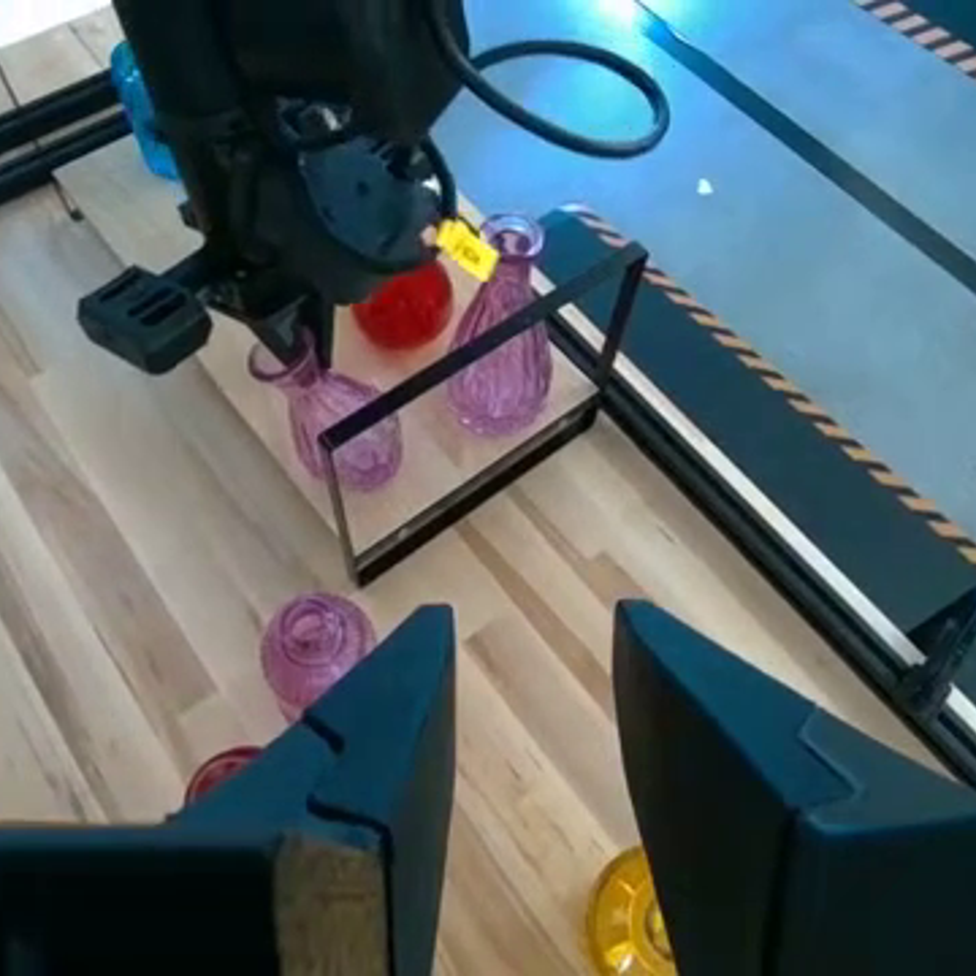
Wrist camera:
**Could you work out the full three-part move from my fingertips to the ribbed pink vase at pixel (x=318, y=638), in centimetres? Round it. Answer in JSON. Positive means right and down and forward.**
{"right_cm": -8, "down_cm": 16, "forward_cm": 28}

